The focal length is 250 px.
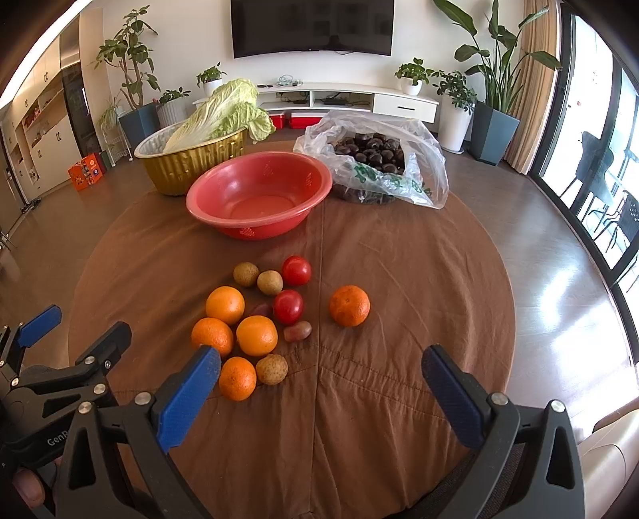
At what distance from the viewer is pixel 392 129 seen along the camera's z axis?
332 millimetres

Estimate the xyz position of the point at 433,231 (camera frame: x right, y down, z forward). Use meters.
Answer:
(0.164, -0.066, 0.323)

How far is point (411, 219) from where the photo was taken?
33.8 cm

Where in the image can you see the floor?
(558, 247)

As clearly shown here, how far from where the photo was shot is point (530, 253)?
99.3 centimetres

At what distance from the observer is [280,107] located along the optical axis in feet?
5.532

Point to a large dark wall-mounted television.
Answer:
[312, 25]

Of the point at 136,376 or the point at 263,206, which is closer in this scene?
the point at 136,376

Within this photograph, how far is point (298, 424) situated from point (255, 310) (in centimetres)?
11.0

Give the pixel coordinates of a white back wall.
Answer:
(419, 35)

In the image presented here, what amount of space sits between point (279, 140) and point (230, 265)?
1.748 m

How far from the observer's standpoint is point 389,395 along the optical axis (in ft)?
0.606

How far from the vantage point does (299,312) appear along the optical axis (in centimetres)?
21.8

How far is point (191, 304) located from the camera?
0.240 metres

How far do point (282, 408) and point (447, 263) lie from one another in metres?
0.251

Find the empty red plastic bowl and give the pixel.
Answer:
(259, 196)

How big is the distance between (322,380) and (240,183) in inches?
12.42

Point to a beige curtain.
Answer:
[535, 95]

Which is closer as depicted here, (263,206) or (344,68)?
(263,206)

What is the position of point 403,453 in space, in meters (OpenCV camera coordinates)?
(0.067, 0.141, 0.150)

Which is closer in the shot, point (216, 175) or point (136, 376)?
point (136, 376)

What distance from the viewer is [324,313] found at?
238mm
